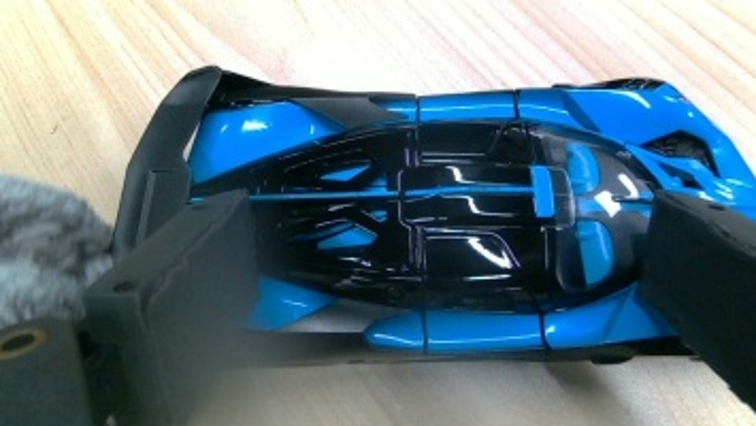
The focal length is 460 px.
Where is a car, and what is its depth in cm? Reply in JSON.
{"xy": [452, 207], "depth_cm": 9.4}
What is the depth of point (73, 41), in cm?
15.9
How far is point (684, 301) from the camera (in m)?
0.079
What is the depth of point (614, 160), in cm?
10.9
